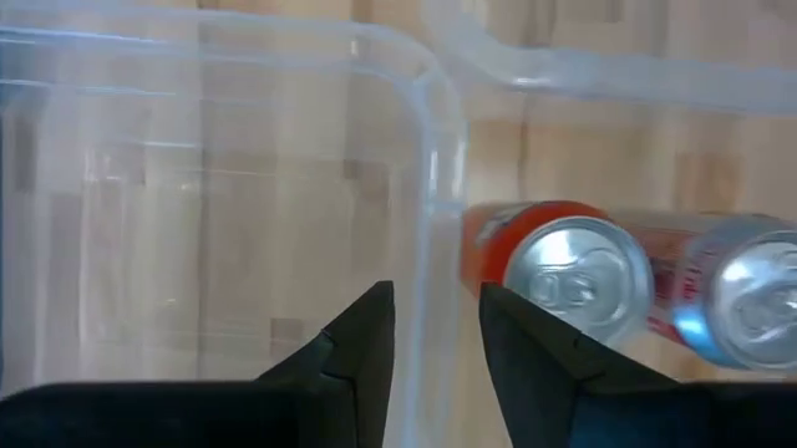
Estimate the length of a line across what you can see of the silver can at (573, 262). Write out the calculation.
Real size ≈ 5.4 cm
Opposite edges: (527, 235), (649, 307)
Size in the image = √((649 − 527)² + (307 − 235)²) = 142 px
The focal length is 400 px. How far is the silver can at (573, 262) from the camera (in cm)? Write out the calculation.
Depth = focal length × real size ÷ size in the image = 400 × 5.4 ÷ 142 = 15.2 cm
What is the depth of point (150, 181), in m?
0.269
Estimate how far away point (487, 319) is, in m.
0.098
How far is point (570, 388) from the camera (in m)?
0.060
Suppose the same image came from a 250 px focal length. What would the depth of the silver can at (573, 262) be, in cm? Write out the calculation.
Depth = focal length × real size ÷ size in the image = 250 × 5.4 ÷ 142 = 9.5 cm
